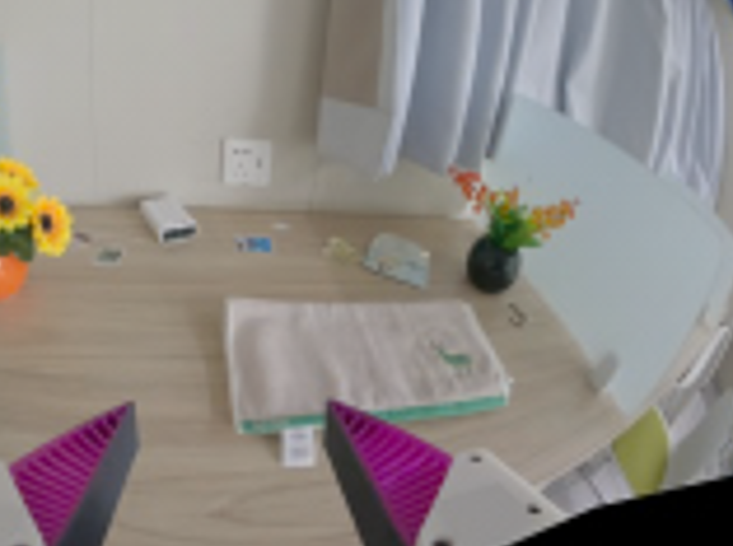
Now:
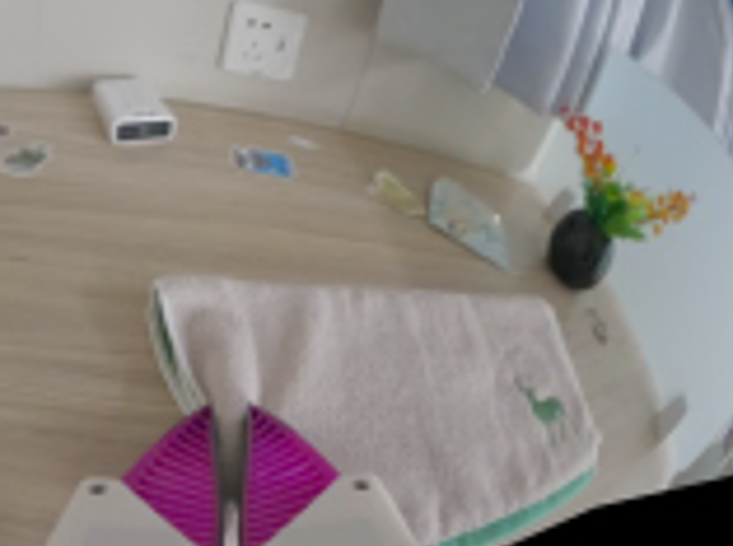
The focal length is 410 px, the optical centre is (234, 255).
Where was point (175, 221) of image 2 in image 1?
[205, 285]
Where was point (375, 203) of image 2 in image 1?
[328, 259]
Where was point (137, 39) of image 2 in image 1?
[165, 169]
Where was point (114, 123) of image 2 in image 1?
[160, 230]
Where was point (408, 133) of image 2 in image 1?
[358, 204]
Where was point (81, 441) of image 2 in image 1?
[172, 385]
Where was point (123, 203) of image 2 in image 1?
[175, 278]
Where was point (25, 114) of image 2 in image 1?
[98, 225]
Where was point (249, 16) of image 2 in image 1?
[234, 147]
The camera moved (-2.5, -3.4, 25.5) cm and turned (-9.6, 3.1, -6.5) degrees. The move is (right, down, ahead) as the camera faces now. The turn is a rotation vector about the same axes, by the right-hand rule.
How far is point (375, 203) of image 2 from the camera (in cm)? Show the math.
In image 1: (328, 259)
Lens distortion: too large to triangulate
Depth by eye ~ 40.4 cm
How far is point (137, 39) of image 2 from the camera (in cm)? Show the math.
In image 1: (165, 169)
Lens distortion: too large to triangulate
Depth by eye ~ 42.5 cm
